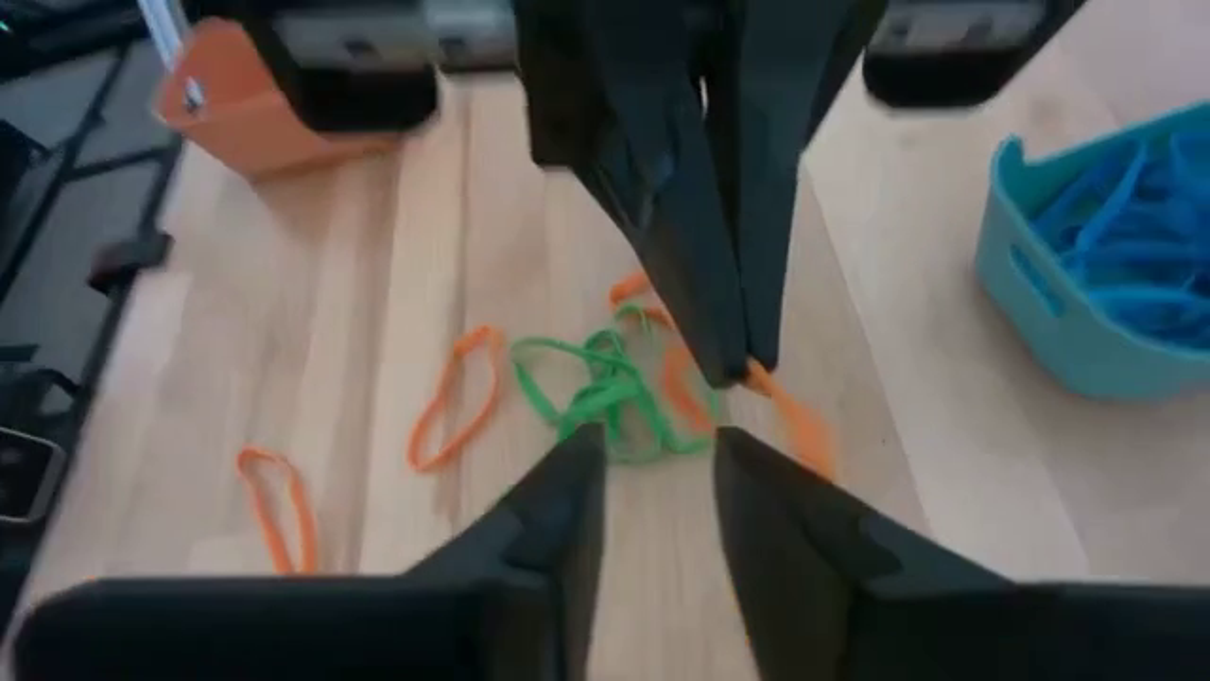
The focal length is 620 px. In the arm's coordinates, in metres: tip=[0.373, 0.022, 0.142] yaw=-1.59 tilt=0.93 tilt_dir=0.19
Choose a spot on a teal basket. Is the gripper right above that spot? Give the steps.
Teal basket: pixel (1110, 366)
Going straight down, the gripper lands at: (738, 585)
Gap right in the picture ≈ 0.132 m
Gap up in the picture ≈ 0.059 m
Picture right, in the arm's axes = (cos(yaw), sin(yaw)) = (cos(-1.59), sin(-1.59)) = (-0.019, -1.000)
Picture up, in the arm's axes = (-sin(yaw), cos(yaw)) = (1.000, -0.019)
Move = gap right * picture right + gap up * picture up = 0.132 * (-0.019, -1.000) + 0.059 * (1.000, -0.019) = (0.056, -0.133) m
Goal = tip + move = (0.373, 0.022) + (0.056, -0.133) = (0.429, -0.111) m
Distance to move = sqrt(0.056^2 + (-0.133)^2) = 0.144 m
Lined up (within 0.02 m)? 0.144 >= 0.02, so no
